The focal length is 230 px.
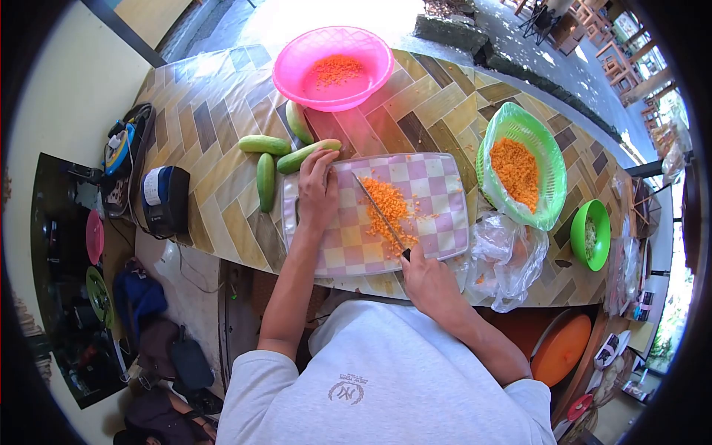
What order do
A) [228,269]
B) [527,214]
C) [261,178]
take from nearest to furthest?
[527,214] → [261,178] → [228,269]

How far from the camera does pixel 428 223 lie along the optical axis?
0.420m

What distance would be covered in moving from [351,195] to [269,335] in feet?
0.981

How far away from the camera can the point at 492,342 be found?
0.837ft

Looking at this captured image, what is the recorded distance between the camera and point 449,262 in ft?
1.403

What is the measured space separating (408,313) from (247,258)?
34.2 cm

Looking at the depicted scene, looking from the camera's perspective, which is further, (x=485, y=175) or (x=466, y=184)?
(x=466, y=184)

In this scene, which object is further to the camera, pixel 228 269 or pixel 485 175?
pixel 228 269

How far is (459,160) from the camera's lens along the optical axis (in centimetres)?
45.0

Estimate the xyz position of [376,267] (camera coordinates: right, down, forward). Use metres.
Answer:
(0.042, 0.096, 0.420)

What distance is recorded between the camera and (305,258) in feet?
1.242

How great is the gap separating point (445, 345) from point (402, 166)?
33.0 cm

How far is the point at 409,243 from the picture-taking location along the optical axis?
421mm

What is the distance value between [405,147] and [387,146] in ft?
0.123

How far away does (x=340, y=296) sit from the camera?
1.635ft

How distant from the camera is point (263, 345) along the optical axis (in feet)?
1.095

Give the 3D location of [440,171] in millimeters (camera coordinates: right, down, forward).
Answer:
(171, -88, 422)

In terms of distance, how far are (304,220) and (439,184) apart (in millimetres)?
263

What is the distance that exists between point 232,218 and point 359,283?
11.88 inches

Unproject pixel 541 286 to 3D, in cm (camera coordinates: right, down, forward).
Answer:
(49.7, 18.4, 42.9)

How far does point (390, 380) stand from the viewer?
21.9 centimetres

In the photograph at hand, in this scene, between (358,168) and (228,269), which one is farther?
(228,269)

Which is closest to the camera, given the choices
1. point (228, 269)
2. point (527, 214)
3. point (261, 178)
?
point (527, 214)
